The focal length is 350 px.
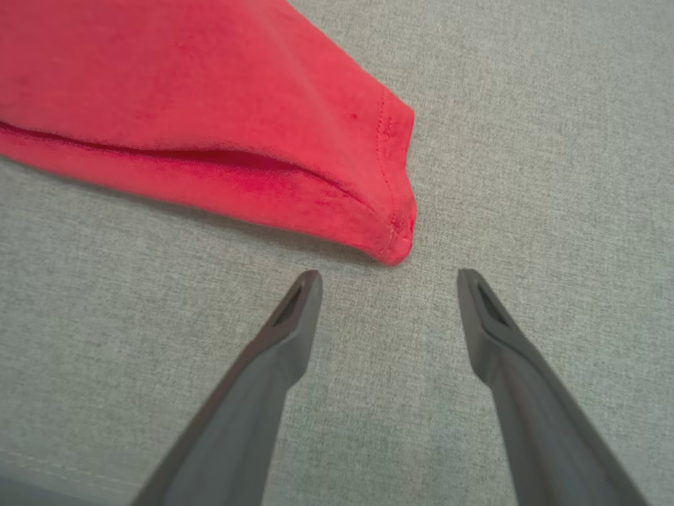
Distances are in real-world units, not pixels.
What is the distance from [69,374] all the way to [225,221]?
0.291ft

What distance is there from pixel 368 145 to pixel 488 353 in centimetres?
10.3

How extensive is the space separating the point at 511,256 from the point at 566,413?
105 mm

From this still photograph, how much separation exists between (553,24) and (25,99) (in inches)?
10.82

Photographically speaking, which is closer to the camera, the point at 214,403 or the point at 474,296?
the point at 214,403

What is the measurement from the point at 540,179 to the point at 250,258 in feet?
0.48

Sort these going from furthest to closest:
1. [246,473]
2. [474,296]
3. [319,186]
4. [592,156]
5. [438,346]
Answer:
1. [592,156]
2. [438,346]
3. [319,186]
4. [474,296]
5. [246,473]

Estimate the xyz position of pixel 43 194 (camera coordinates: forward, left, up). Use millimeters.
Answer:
(162, 128, 26)

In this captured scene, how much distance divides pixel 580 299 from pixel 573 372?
33 millimetres

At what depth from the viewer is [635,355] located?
143 millimetres

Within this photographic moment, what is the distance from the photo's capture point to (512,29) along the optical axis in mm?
195

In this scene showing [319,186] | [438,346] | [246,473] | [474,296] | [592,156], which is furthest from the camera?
[592,156]

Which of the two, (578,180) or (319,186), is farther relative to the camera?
(578,180)

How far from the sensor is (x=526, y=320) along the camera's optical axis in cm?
14.8

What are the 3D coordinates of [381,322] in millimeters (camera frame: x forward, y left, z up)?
(148, -19, -30)

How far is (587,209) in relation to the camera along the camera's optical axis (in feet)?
0.53

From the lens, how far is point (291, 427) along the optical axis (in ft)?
0.47

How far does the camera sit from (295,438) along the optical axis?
14.3 centimetres

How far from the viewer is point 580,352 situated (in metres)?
0.14

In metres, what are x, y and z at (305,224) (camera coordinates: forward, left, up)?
(0.128, 0.011, 0.010)

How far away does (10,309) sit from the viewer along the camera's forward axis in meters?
0.15

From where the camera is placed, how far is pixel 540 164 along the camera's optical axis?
0.548 ft
